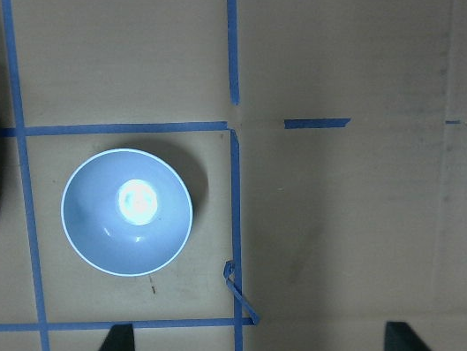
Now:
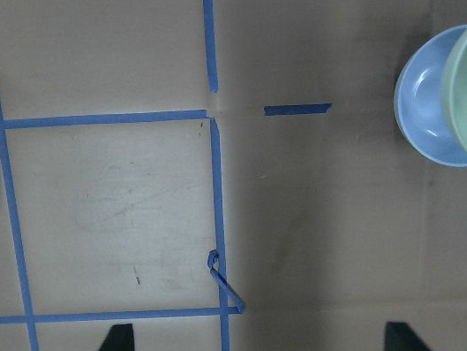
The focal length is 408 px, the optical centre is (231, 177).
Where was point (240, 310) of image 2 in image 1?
[254, 321]
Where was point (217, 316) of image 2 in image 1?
[231, 327]
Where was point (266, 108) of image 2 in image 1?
[286, 121]
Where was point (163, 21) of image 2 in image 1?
[188, 34]
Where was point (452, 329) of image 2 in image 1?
[463, 343]
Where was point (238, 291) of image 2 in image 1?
[253, 302]
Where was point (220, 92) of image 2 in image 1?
[241, 105]
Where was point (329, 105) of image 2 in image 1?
[348, 120]
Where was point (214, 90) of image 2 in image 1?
[236, 103]
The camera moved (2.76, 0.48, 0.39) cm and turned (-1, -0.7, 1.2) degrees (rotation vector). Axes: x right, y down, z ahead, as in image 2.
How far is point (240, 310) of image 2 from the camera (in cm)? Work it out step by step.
Match in image 1: (254, 321)
Lens distortion: small
Corrected for the turn = (254, 321) rotated by (1, 0.7, -1.2) degrees = (262, 313)
Disparity in x = 262 - 240 = 22 px
Pixels from centre = 262 - 231 = 31 px
Depth = (focal length · move right - pixels from centre · move ahead) / disparity = (408 · 2.76 - 31 · 0.39) / 22 = (1126.08 - 12.09) / 22 = 1113.99 / 22 = 50.6 cm
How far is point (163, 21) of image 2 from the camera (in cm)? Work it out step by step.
Match in image 1: (188, 34)
Lens distortion: small
Corrected for the turn = (188, 34) rotated by (1, 0.7, -1.2) degrees = (190, 27)
Disparity in x = 190 - 163 = 27 px
Pixels from centre = 190 - 231 = -41 px
Depth = (focal length · move right - pixels from centre · move ahead) / disparity = (408 · 2.76 - (-41) · 0.39) / 27 = (1126.08 - (-15.99)) / 27 = 1142.07 / 27 = 42.3 cm
